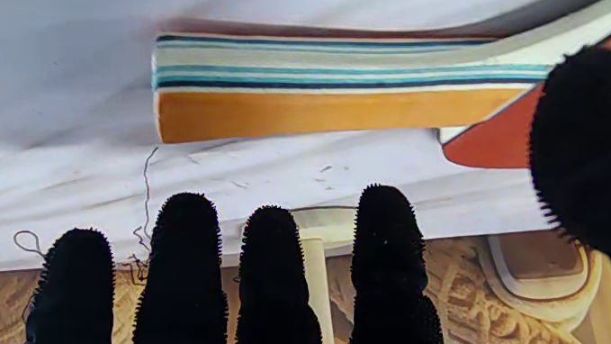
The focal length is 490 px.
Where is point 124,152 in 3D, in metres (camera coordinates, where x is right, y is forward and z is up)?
(-0.067, 0.176, 0.007)

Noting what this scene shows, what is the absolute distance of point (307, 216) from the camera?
0.289 meters

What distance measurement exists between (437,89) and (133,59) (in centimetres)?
8.1

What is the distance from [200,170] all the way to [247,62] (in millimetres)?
94

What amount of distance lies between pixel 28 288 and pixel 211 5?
51.9 centimetres

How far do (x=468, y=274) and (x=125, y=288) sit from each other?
1.250 ft

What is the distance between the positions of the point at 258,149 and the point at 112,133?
5.6 centimetres

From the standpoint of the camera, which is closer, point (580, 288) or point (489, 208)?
point (489, 208)

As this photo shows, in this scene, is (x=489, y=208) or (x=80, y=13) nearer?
(x=80, y=13)

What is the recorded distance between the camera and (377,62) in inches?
5.05

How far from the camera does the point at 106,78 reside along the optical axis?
0.127 meters

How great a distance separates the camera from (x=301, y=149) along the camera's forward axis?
0.642 feet

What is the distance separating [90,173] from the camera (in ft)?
0.628

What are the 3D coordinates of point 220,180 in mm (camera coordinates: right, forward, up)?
(-39, 221, -4)

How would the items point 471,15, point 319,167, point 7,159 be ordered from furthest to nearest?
point 319,167
point 7,159
point 471,15

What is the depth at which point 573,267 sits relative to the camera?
0.571m

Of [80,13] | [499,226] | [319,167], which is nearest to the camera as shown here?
[80,13]

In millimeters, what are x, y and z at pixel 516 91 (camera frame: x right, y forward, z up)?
(60, 148, 23)

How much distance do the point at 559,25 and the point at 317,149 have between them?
0.095m

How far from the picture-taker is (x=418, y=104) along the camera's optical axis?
14.5 cm

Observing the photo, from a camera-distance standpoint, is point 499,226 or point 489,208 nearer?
point 489,208

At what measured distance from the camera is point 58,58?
116 millimetres

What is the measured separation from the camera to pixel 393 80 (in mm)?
132
